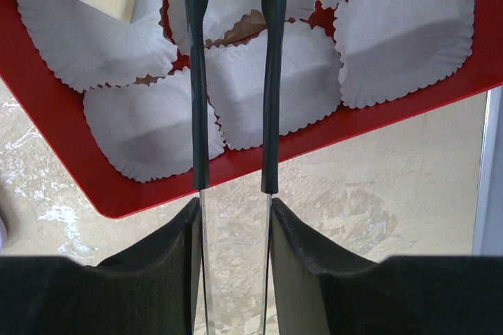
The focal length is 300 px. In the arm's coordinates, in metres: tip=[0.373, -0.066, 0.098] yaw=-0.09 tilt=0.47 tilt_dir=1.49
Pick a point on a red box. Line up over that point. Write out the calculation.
Red box: pixel (498, 63)
Spot straight below the gripper: (237, 174)
Error right in the picture ≈ 0.140 m
Error up in the picture ≈ 0.063 m
Picture right, in the arm's axes = (cos(yaw), sin(yaw)) = (cos(-0.09), sin(-0.09)) = (0.996, -0.090)
Picture up, in the arm's axes = (-sin(yaw), cos(yaw)) = (0.090, 0.996)
Move = error right × picture right + error up × picture up = 0.140 × (0.996, -0.090) + 0.063 × (0.090, 0.996) = (0.145, 0.050) m
Target = tip + move = (0.373, -0.066) + (0.145, 0.050) = (0.518, -0.016) m
Distance to move = √(0.145² + 0.050²) = 0.153 m
Lined up before moving (within 0.02 m)? 0.153 ≥ 0.02, so no
